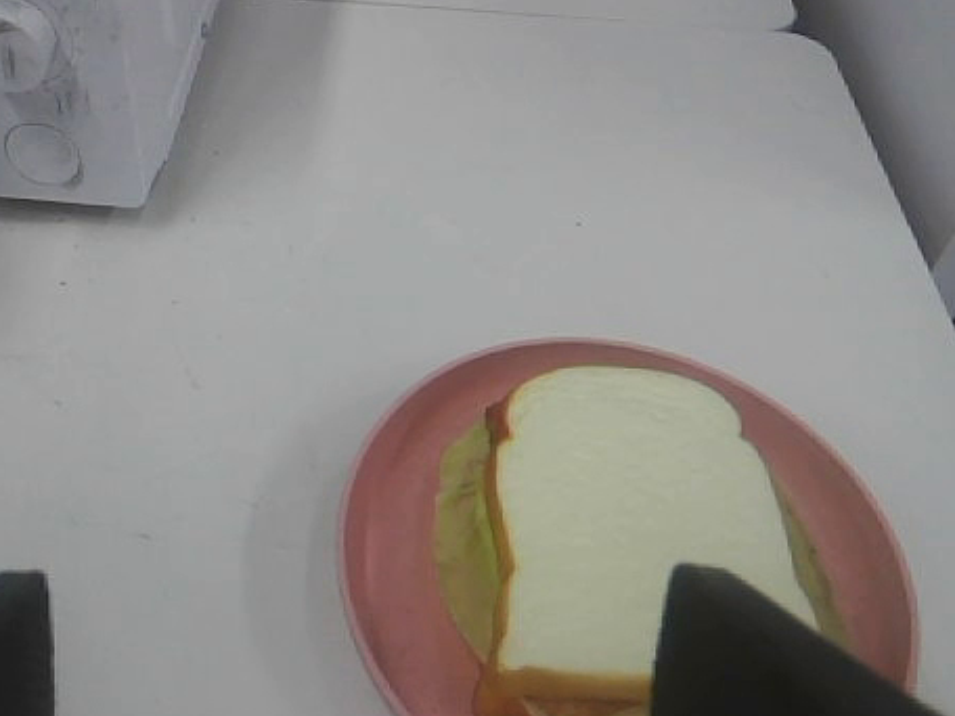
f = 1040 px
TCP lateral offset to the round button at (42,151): 0.141m left
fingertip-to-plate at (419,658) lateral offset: 0.027m right
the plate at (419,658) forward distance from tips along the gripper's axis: 0.210m
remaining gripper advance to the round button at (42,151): 0.407m
